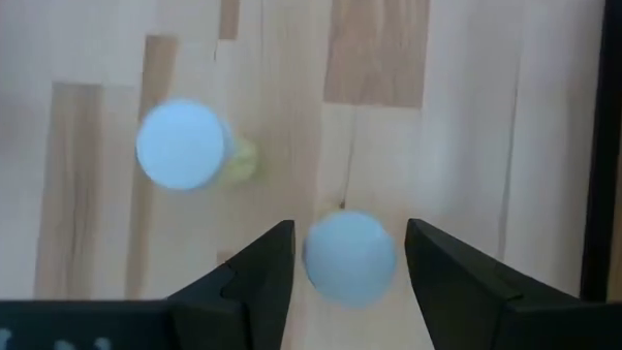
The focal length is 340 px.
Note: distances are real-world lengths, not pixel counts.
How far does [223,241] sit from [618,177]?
0.18 meters

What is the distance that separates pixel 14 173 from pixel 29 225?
26 millimetres

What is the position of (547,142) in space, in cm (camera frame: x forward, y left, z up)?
(15.1, -10.9, 1.5)

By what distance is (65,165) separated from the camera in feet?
0.53

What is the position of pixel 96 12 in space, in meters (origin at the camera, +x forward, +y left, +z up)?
(0.163, 0.102, 0.077)

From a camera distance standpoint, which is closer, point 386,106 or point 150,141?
point 150,141

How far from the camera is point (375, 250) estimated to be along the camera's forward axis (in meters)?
0.10

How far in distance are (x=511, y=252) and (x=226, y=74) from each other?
156mm

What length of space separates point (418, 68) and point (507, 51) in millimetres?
42

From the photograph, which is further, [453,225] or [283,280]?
[453,225]

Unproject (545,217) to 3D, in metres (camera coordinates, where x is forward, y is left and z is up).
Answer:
(0.151, -0.108, -0.020)

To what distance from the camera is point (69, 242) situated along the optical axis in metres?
0.16

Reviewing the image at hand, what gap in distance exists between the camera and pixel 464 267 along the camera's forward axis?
70mm

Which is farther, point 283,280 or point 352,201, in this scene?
point 352,201

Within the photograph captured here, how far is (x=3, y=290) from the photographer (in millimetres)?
163

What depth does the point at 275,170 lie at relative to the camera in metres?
0.16

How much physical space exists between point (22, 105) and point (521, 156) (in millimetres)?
238

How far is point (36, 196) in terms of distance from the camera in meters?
0.16

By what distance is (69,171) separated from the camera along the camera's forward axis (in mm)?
162

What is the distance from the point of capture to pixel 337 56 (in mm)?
156

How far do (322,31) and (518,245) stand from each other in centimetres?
13.4
